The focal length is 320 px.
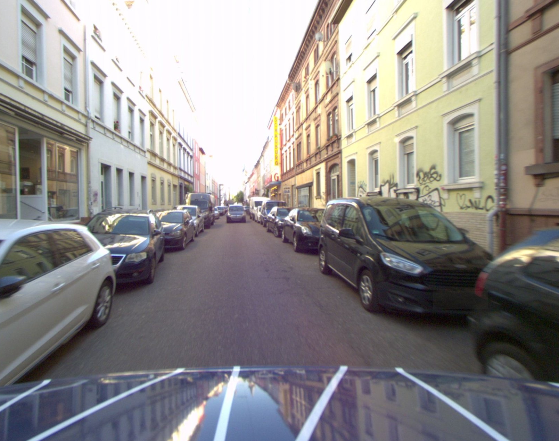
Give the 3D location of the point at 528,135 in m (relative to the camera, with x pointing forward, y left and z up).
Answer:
(7.25, -5.06, 1.77)

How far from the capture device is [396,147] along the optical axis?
12.6 metres

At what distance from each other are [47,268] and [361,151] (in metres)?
14.8

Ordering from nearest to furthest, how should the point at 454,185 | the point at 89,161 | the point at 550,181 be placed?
the point at 550,181 < the point at 454,185 < the point at 89,161

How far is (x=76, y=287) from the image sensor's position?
327 cm

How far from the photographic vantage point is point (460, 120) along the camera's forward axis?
9173 millimetres

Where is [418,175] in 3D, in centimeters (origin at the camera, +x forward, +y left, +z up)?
(1113, -449, 153)

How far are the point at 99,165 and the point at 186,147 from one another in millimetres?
23077

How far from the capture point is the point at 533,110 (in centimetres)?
711

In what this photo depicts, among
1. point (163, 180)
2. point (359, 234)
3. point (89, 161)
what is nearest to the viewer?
point (359, 234)

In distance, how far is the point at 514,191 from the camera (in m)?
7.64

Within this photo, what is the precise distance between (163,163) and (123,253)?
2035cm

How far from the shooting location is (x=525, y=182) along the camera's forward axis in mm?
7398

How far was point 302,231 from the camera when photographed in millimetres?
10202

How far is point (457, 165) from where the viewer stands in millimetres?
9655

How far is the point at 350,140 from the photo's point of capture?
17.3m

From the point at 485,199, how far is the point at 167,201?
74.2 ft

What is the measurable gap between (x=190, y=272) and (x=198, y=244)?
19.0 ft

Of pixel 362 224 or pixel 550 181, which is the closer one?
pixel 362 224

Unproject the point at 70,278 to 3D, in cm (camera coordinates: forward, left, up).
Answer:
(323, 231, -64)

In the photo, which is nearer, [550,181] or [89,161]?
[550,181]

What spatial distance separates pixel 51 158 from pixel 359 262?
12.0 m
